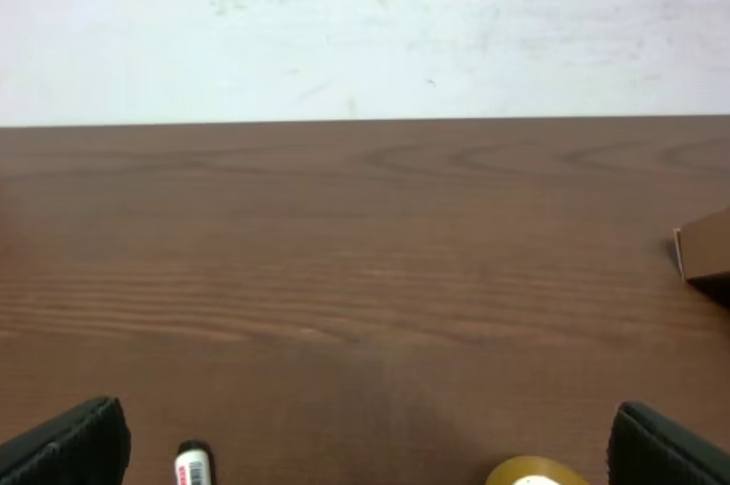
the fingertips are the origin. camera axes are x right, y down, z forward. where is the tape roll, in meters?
(0.076, 0.072, 0.136)

